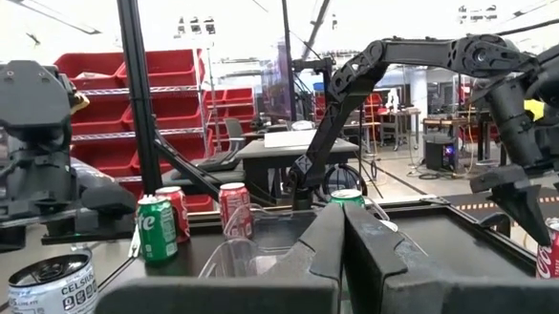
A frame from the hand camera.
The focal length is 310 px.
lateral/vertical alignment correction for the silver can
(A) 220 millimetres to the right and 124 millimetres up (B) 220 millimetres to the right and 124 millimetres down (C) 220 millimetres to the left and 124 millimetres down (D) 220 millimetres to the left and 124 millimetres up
(C)
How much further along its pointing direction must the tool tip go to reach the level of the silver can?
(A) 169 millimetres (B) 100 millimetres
(B)
